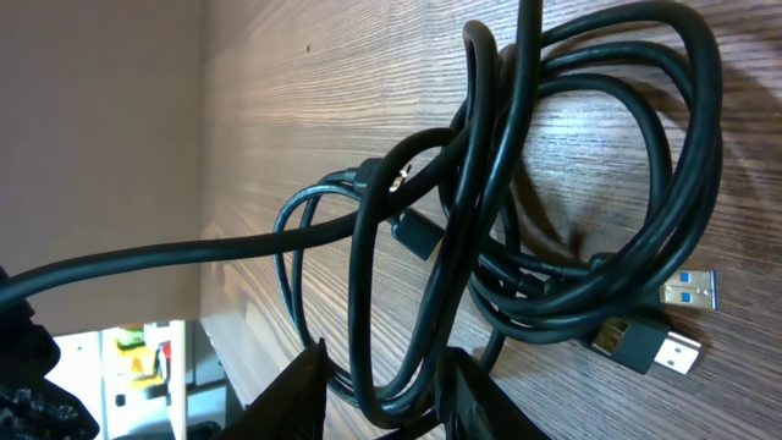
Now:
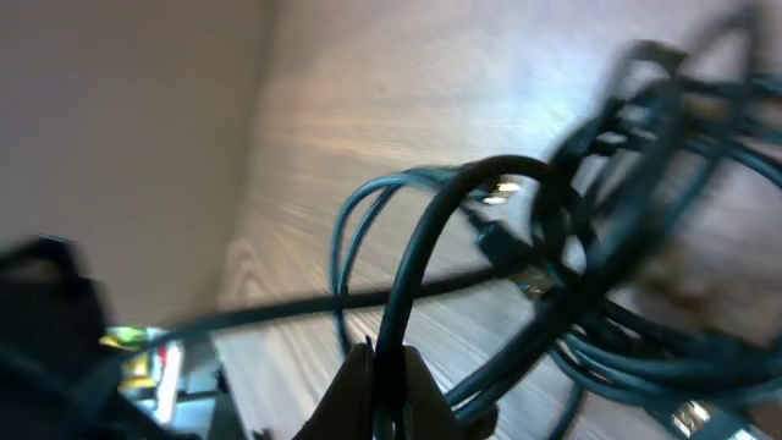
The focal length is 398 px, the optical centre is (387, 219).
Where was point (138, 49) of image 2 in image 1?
[67, 42]
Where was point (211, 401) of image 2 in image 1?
[221, 389]
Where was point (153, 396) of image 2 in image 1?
[164, 393]
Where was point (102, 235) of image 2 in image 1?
[69, 240]
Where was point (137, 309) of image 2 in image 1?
[121, 309]
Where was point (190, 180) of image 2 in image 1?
[149, 173]
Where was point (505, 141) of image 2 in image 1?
[417, 80]
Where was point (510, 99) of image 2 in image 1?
[417, 36]
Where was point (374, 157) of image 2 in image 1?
[310, 118]
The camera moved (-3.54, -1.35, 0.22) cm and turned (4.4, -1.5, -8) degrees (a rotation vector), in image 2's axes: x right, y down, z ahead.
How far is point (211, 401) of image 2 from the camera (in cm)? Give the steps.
Match in image 1: (221, 389)
Lens distortion: small
Corrected for the turn = (221, 389) rotated by (-4.4, 1.5, 8) degrees = (203, 399)
Disparity in x = 203 − 211 = -8 px, too small to triangulate
Depth ≈ 216.6 cm
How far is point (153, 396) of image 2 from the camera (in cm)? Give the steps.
Match in image 1: (164, 393)
Lens distortion: small
Corrected for the turn = (164, 393) rotated by (-4.4, 1.5, 8) degrees = (146, 394)
Disparity in x = 146 − 153 = -7 px, too small to triangulate
Depth ≈ 200.9 cm
